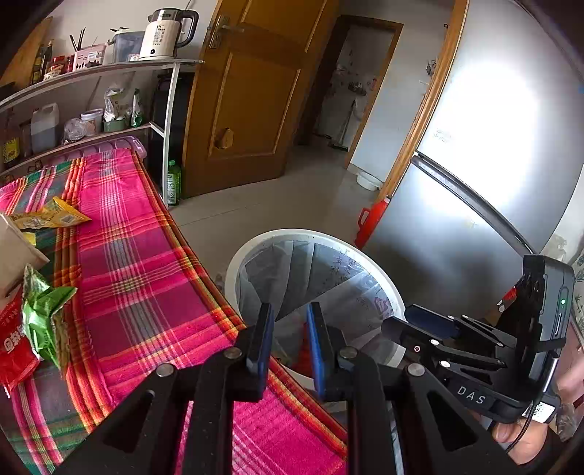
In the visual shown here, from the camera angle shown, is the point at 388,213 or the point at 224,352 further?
the point at 388,213

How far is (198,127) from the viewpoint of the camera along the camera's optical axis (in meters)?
0.897

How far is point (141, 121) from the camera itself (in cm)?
80.9

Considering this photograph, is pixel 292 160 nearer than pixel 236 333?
No

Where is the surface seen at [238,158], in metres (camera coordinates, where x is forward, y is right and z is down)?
(1.215, -0.296, -0.541)

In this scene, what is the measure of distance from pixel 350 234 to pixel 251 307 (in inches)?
44.45

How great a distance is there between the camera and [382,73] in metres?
1.653

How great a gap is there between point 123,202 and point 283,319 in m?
0.332

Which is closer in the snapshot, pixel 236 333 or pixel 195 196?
pixel 236 333

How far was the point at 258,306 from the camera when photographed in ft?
1.192

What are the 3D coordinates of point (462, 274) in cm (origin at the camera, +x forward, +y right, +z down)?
(49.5, 49.4, 6.6)

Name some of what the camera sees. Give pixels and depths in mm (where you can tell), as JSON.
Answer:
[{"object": "plaid tablecloth", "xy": [146, 278], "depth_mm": 160}, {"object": "beige paper bag", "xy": [15, 256]}]

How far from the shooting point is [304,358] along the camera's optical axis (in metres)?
0.341

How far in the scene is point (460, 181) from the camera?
1.455 feet

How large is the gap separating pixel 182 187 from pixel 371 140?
1966 millimetres

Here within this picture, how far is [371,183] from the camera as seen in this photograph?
6.802 feet

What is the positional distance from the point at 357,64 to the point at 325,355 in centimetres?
378.8

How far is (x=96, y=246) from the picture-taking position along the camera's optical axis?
157mm
